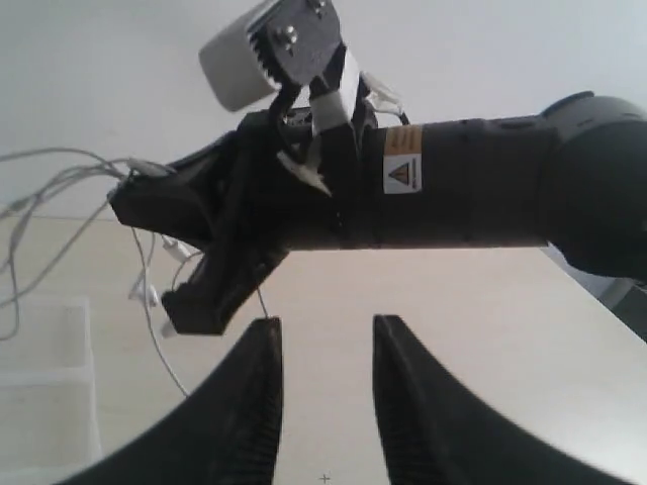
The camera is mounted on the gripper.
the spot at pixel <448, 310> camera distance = 75 cm
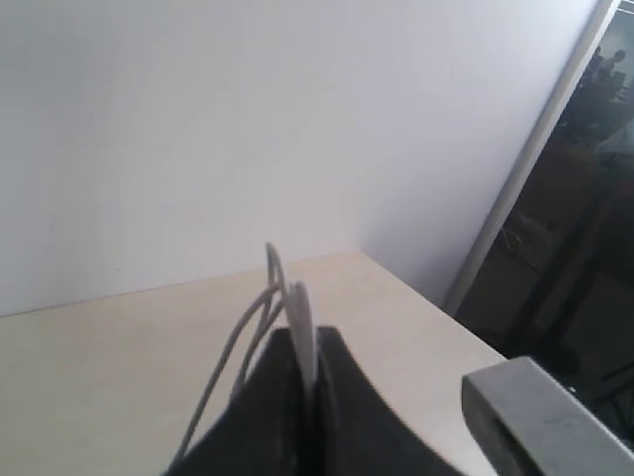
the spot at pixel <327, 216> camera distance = 102 cm
